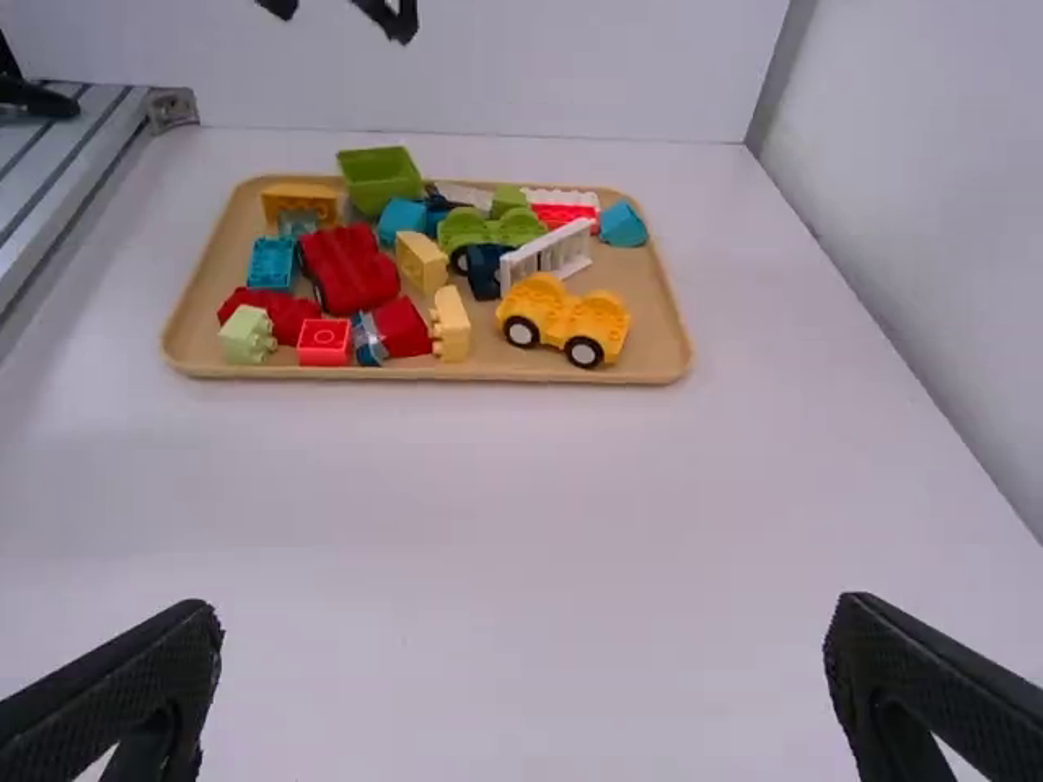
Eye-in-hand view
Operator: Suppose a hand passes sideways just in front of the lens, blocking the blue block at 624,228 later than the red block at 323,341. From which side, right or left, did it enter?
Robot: left
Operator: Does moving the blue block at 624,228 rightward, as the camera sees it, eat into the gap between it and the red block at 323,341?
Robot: no
